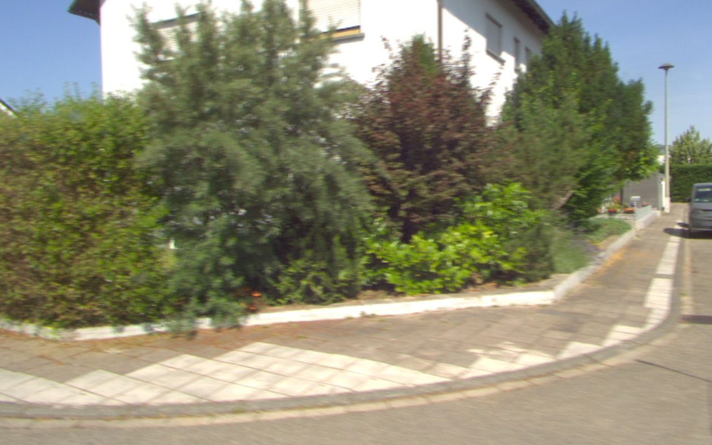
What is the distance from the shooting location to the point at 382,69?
7.00 meters

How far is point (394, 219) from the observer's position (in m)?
7.71

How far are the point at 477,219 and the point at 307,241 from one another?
2.52 m

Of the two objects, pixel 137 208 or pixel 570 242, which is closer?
pixel 137 208

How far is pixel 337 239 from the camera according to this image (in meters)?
6.51

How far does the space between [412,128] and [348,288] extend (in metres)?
2.09

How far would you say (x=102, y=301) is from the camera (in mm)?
6532

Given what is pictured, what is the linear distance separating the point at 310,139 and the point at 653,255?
10186 millimetres

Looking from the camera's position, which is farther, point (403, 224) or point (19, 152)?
point (403, 224)

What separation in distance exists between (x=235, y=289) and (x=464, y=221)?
10.5ft

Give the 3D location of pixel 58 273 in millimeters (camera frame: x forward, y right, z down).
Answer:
(5597, -2848, 465)

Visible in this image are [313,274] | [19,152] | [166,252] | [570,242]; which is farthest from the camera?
[570,242]

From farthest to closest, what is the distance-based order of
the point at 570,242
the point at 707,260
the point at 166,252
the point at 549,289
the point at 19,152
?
the point at 707,260 → the point at 570,242 → the point at 549,289 → the point at 166,252 → the point at 19,152

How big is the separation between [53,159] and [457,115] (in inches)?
185

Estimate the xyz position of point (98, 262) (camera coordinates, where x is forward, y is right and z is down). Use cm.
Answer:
(554, -246, 36)

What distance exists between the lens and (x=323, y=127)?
626cm

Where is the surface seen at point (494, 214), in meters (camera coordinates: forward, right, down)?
(7.47, 1.95, -0.11)

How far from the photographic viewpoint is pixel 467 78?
770 centimetres

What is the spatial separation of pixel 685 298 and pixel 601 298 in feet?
4.80

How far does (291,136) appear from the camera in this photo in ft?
19.6

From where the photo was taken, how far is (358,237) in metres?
6.59

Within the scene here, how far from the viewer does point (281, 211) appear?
6.12m

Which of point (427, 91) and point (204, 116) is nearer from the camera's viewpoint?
point (204, 116)
